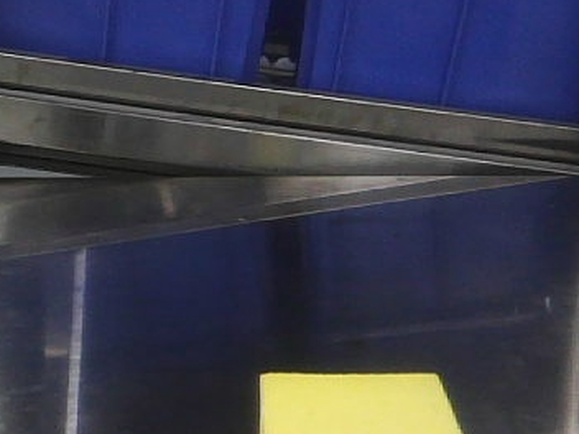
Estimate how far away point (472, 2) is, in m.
0.709
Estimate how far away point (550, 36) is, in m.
0.717
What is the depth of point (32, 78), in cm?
71.2
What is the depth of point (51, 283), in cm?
83.2
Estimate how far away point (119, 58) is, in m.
0.744
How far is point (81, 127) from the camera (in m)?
0.685
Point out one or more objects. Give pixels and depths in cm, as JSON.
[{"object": "stainless steel shelf frame", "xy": [28, 156], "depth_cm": 76.7}]
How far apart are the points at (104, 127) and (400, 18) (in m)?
0.281
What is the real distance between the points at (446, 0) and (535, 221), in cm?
22.1
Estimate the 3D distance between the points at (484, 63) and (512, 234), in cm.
16.4
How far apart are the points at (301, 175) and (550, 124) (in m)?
0.239
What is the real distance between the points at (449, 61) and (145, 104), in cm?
27.5
